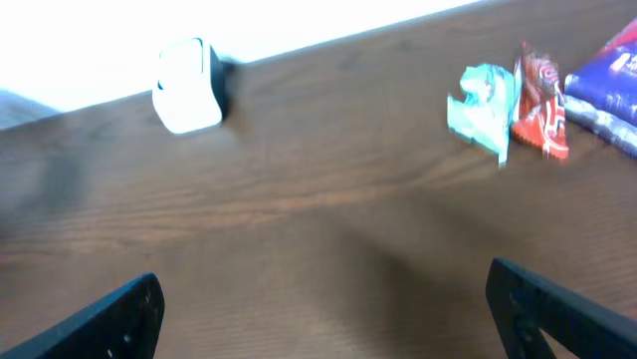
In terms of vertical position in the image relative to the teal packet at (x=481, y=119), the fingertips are further down.
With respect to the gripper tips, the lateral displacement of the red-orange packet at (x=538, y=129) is 0.198 m right.
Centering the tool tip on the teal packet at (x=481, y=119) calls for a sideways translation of 0.154 m right.
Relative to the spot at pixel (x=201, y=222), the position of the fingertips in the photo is lower.
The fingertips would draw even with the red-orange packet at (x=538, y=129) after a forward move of 0.207 m.
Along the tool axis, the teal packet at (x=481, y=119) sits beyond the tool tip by 0.227 m.
